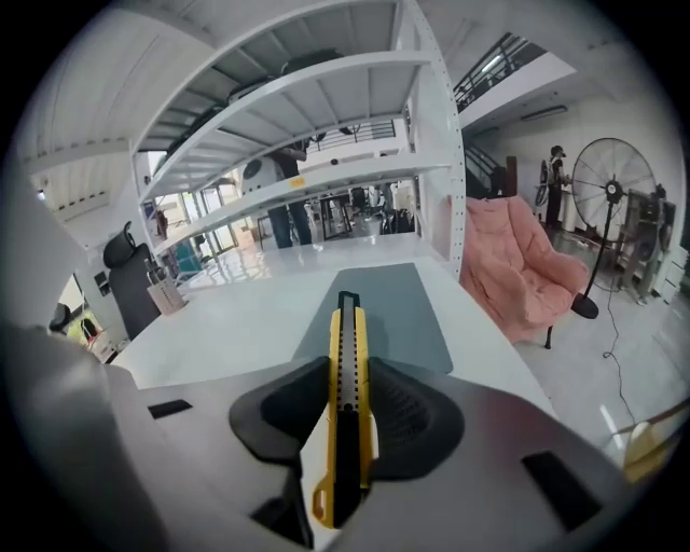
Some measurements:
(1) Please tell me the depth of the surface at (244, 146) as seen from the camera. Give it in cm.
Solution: around 83.5 cm
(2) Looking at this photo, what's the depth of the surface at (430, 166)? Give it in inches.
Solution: around 19.7 in
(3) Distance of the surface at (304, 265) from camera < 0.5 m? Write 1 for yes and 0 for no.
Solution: 0
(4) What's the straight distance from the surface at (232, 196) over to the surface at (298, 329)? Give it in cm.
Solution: around 754.1 cm
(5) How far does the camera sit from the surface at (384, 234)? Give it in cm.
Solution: around 179.2 cm
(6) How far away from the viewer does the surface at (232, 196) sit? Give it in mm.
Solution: around 5300 mm
